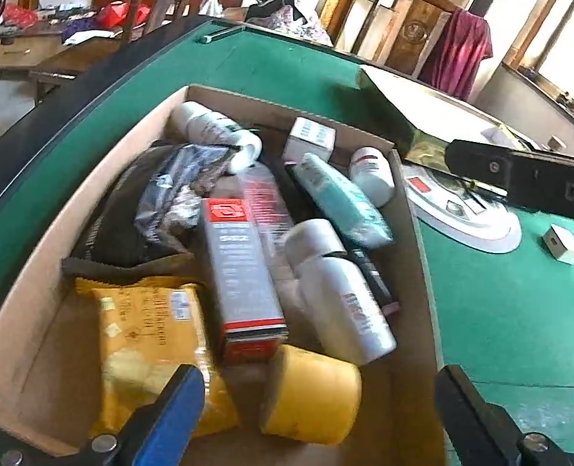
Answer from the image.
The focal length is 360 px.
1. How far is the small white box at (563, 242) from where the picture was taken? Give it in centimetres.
35.6 centimetres
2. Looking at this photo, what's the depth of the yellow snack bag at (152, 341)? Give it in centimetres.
13.5 centimetres
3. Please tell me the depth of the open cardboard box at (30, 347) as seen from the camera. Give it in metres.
0.133 metres
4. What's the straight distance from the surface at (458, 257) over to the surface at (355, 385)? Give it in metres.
0.207 metres
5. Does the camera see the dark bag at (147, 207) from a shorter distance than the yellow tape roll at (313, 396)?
nope
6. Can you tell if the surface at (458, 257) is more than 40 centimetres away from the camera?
nope
